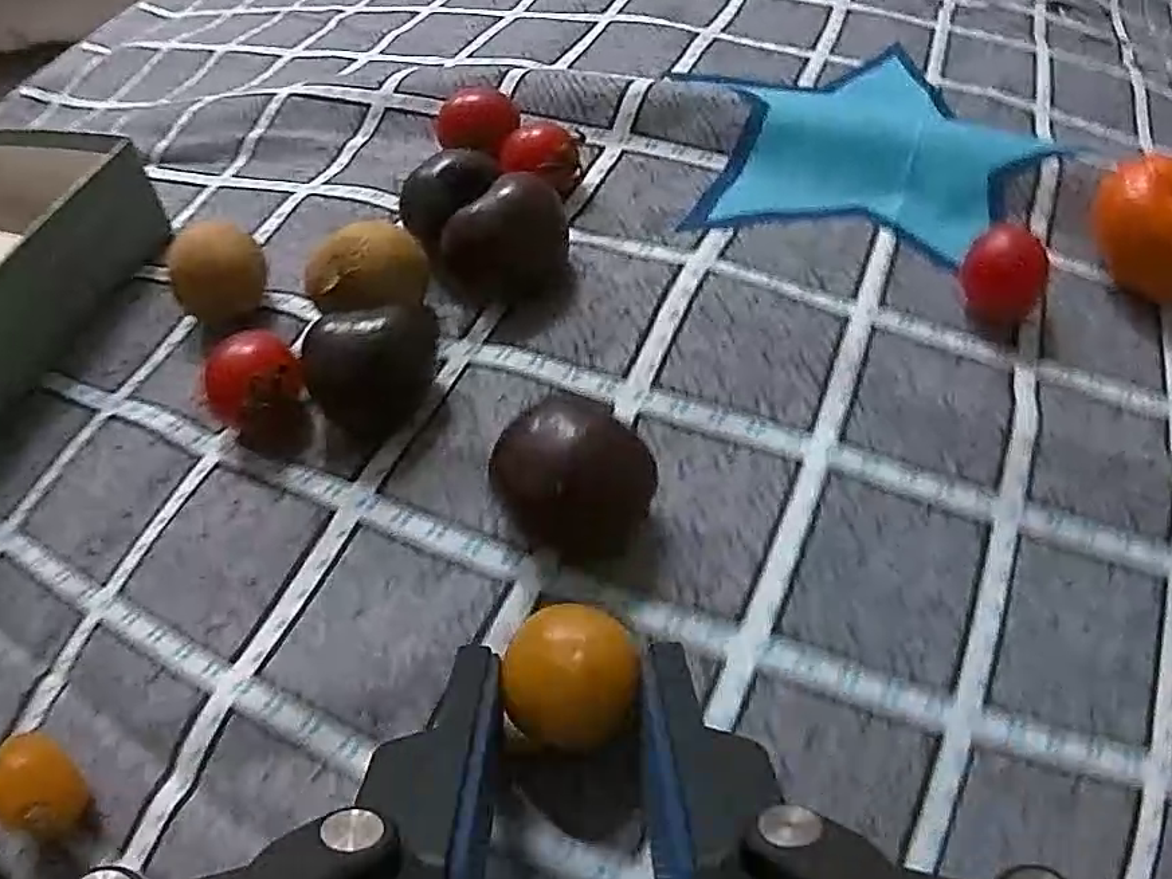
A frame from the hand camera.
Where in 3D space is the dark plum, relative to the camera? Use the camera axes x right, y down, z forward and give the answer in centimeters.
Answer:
(0.1, 0.1, 13.7)
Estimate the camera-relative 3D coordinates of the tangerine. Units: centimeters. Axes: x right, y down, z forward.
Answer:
(14.1, -5.8, 15.3)
